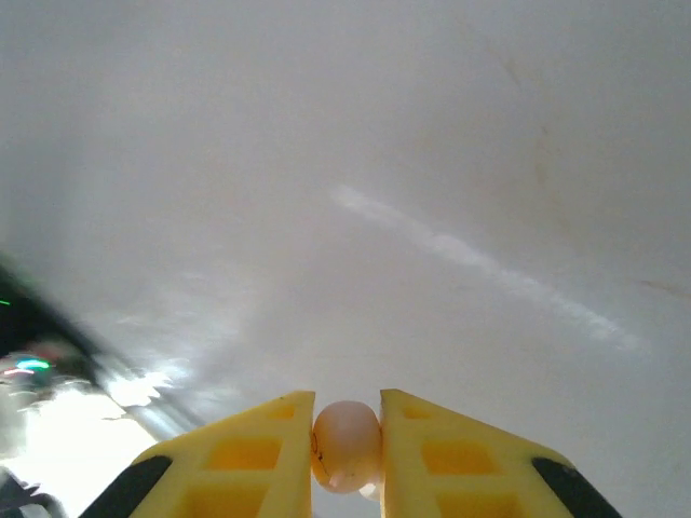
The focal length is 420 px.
estimated depth of the surface at [269, 48]: 5.4 inches
greater camera distance (the surface at [202, 125], the surface at [271, 392]): The surface at [271, 392]
distance from camera to the surface at [514, 164]: 4.4 inches
sensor-to-surface at [348, 289] distance: 6.3 inches
depth to the surface at [27, 267]: 13.0 inches
point-to-point distance the surface at [27, 267]–the surface at [269, 48]: 12.1 inches
point-to-point distance the surface at [348, 289]–the surface at [202, 125]: 3.4 inches
